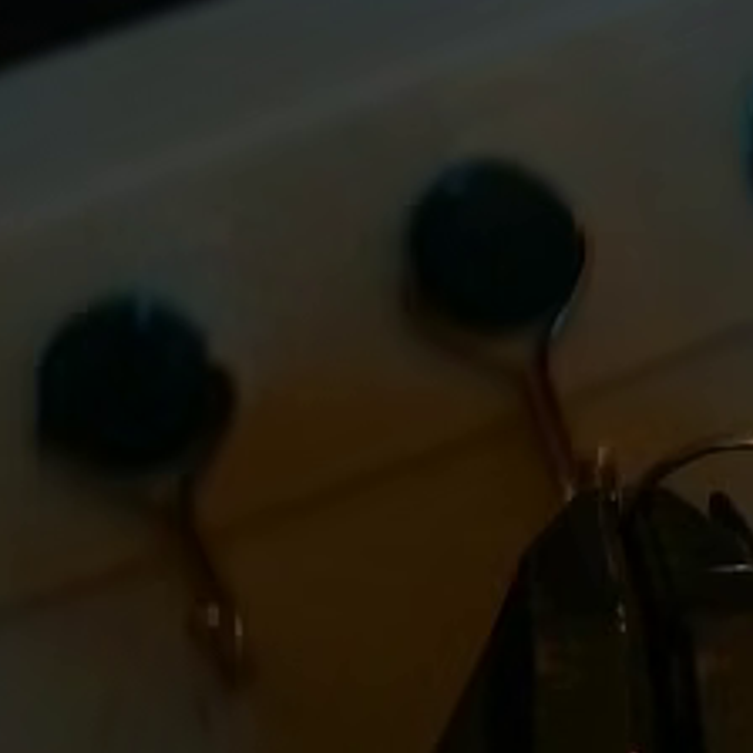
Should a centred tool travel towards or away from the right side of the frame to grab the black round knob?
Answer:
towards
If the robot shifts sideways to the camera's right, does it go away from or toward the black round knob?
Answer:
toward
